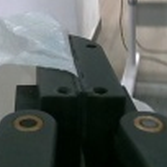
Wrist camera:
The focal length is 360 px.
Tell me how far it is between the surface at (0, 8) and the surface at (92, 126). Roughly is fine.
=> 1.9 m.
Tell me how far it is between the surface at (7, 146) and the surface at (146, 84). Roughly is fine.
=> 1.9 m.
Tell me how far it is between the surface at (131, 64) and the surface at (166, 17). Roughly is fine.
=> 0.3 m.
What is the distance between the camera and the surface at (166, 17)? Roughly is fine.
=> 1.9 m.
